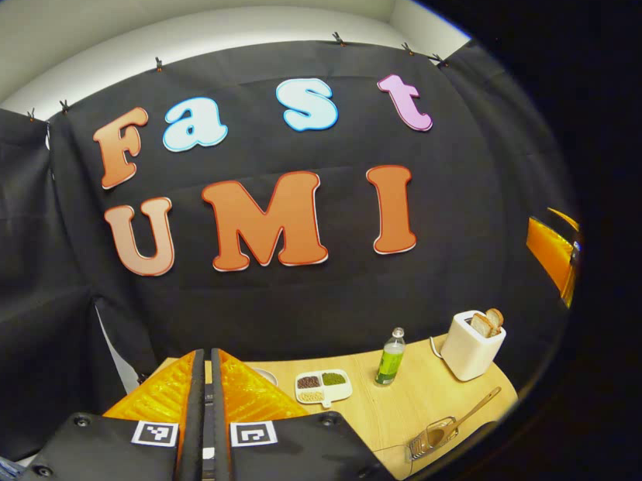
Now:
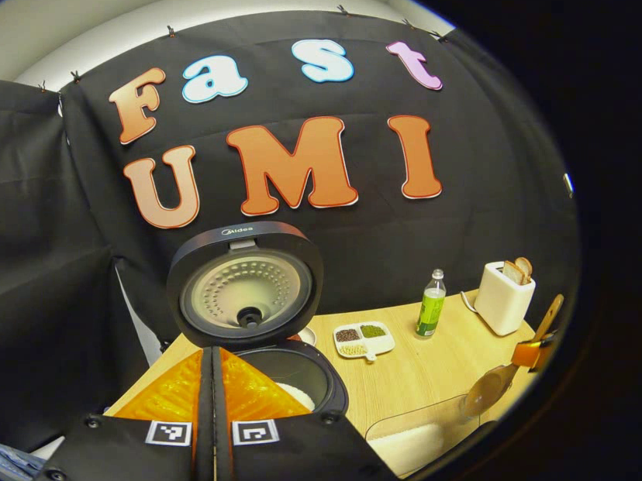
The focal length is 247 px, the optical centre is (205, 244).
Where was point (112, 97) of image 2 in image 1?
[97, 136]
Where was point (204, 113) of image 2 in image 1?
[182, 163]
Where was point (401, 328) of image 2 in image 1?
[362, 375]
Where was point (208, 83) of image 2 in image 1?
[189, 129]
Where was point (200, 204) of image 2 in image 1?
[175, 255]
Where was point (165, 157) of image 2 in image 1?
[143, 207]
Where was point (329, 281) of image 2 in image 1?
[295, 331]
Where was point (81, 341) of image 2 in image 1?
[60, 372]
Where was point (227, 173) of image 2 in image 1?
[201, 227]
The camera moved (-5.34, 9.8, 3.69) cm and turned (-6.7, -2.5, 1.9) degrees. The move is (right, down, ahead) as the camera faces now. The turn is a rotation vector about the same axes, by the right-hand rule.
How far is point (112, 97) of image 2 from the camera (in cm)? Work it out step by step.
In image 1: (97, 136)
Lens distortion: too large to triangulate
Depth ≈ 86.6 cm
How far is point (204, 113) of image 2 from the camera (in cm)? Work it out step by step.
In image 1: (182, 163)
Lens distortion: too large to triangulate
Depth ≈ 73.0 cm
